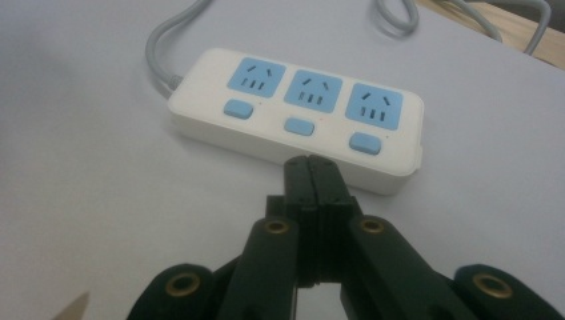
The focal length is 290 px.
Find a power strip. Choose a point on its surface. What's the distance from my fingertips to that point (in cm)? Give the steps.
Where the fingertips would meet: at (304, 176), depth ≈ 11.2 cm
Power strip: at (275, 110), depth ≈ 19.1 cm
Forward = object depth - fingertip depth = 19.1 - 11.2 = 7.9 cm
Right of the fingertips ≈ -1.3 cm
Down from the fingertips ≈ -3.9 cm
Distance = √(forward² + right² + down²) = √(7.9² + (-1.3)² + (-3.9)²) = 8.9 cm
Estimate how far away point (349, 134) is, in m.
0.181
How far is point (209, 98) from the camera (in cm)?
19.7
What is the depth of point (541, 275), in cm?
16.6
